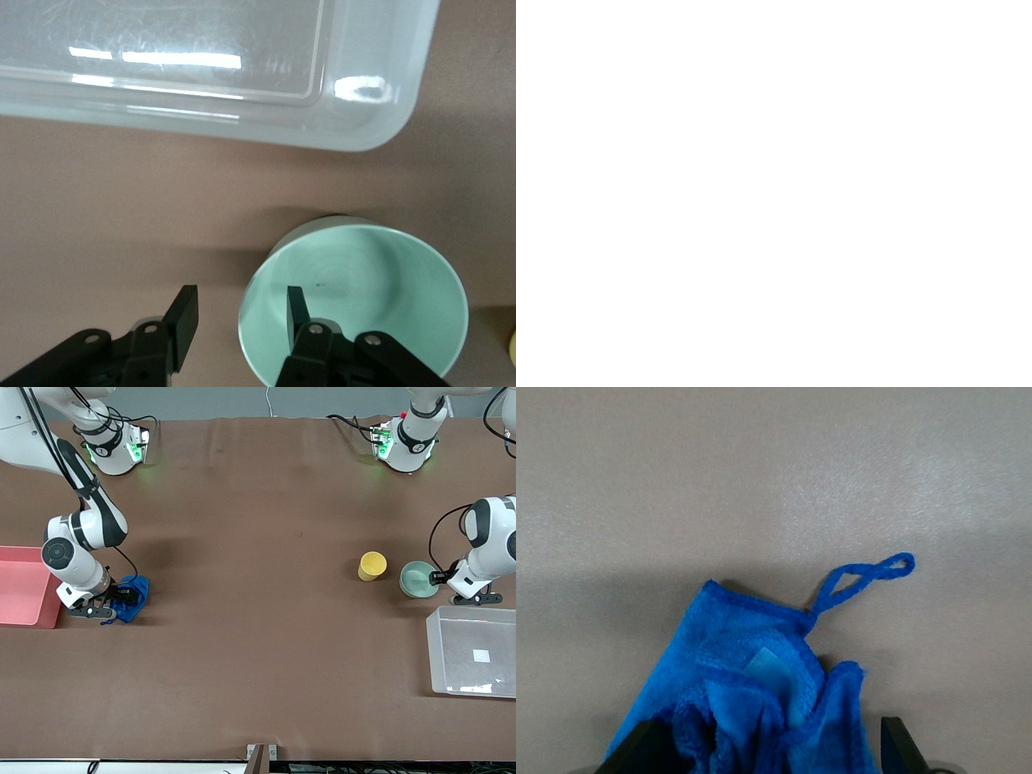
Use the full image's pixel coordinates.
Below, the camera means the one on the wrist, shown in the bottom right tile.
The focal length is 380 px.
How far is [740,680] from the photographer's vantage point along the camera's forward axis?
135 mm

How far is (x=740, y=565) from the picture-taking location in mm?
158

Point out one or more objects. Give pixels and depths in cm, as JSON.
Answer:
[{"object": "wad", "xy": [764, 725], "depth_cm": 13.5}]

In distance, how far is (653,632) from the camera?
162 mm

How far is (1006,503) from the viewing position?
151 millimetres

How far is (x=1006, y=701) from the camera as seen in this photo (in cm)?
15.7

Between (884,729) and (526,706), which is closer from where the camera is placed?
(884,729)

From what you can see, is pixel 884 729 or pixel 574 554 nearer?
pixel 884 729

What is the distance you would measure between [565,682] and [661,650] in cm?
4.4

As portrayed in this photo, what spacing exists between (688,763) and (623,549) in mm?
88

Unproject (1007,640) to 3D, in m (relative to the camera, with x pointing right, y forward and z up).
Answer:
(0.099, 0.155, -0.026)

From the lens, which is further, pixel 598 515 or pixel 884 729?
pixel 598 515

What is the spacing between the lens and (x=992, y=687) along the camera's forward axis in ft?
0.515

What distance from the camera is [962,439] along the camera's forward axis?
0.150m

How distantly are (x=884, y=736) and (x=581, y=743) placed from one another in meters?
0.129

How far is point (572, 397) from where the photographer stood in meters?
0.157

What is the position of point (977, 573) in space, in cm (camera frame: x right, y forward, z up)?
(8.5, 15.4, 0.3)

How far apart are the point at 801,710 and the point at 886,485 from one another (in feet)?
0.310
